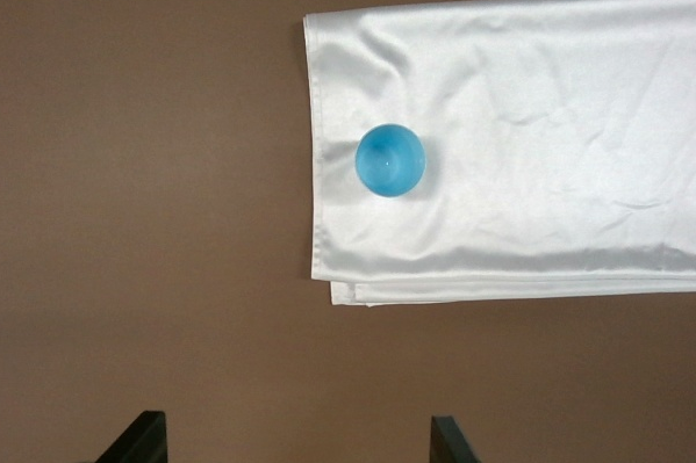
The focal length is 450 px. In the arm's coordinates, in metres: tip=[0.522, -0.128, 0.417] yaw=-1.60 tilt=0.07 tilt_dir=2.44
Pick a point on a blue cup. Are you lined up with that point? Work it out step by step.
Blue cup: pixel (390, 160)
Where the gripper would land: (334, 267)
Gap right in the picture ≈ 0.063 m
Gap up in the picture ≈ 0.124 m
Picture right, in the arm's axes = (cos(yaw), sin(yaw)) = (cos(-1.60), sin(-1.60)) = (-0.029, -1.000)
Picture up, in the arm's axes = (-sin(yaw), cos(yaw)) = (1.000, -0.029)
Move = gap right · picture right + gap up · picture up = 0.063 · (-0.029, -1.000) + 0.124 · (1.000, -0.029) = (0.122, -0.067) m
New position = tip + move = (0.522, -0.128) + (0.122, -0.067) = (0.644, -0.195) m
Distance to move = √(0.122² + (-0.067)²) = 0.139 m
Lined up (within 0.02 m)? 0.139 ≥ 0.02, so no
